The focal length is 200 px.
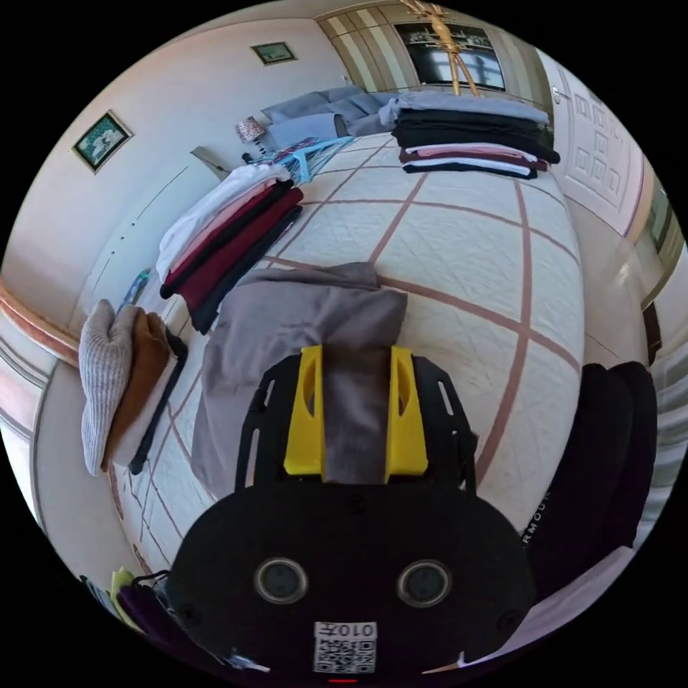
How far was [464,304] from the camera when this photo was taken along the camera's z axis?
20.0 centimetres

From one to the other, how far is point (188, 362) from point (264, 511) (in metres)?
0.47

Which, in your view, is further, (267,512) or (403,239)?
(403,239)

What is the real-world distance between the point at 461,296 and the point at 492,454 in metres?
0.17

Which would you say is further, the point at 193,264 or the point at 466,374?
the point at 193,264

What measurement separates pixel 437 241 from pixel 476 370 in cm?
19.6

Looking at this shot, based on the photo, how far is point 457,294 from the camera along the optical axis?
0.681ft

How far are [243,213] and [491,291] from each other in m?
0.45

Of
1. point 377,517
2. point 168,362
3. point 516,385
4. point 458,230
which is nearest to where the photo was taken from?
point 377,517

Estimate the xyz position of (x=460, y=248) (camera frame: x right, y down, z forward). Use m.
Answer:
(0.157, -0.142, 0.233)

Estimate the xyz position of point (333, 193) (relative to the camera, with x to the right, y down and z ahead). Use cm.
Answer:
(-3.7, -41.0, 43.4)

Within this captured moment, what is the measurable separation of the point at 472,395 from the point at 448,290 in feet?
0.40

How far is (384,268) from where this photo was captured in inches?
10.40

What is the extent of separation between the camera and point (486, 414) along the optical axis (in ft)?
0.51

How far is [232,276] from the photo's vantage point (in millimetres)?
376

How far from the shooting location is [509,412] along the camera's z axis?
149mm

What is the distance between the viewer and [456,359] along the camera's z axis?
0.603ft

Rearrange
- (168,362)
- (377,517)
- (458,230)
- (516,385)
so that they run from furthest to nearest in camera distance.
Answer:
1. (168,362)
2. (458,230)
3. (516,385)
4. (377,517)

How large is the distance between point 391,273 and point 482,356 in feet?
0.51

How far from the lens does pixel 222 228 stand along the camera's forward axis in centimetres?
30.5

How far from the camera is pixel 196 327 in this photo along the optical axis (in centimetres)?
37.1

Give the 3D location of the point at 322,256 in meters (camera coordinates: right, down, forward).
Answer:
(-0.045, -0.165, 0.334)
